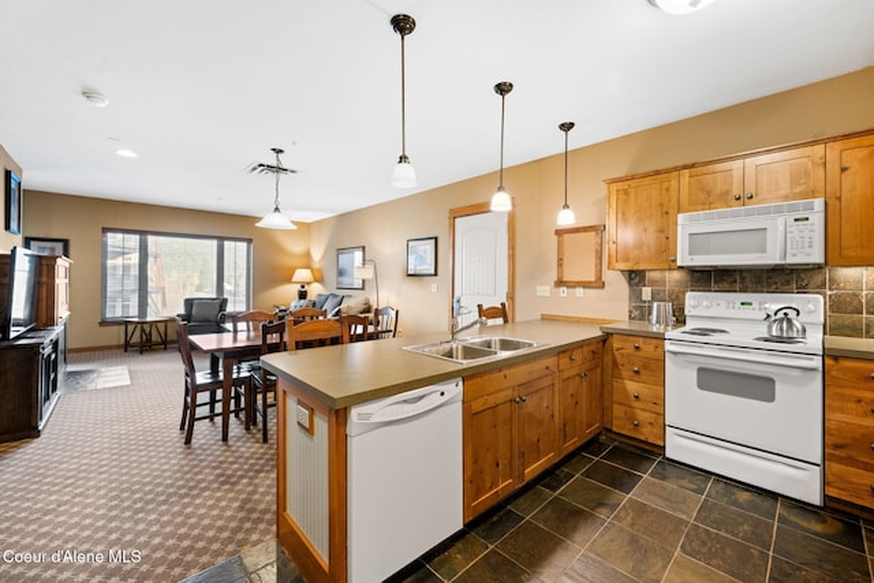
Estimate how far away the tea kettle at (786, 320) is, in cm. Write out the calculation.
Edges: (766, 329), (806, 329)
Real size ≈ 25.1 cm
Apparent size = 806 - 766 = 40 px
Focal length ≈ 370 px
Distance = focal length × real size / apparent size = 370 × 25.1 / 40 = 232.2 cm
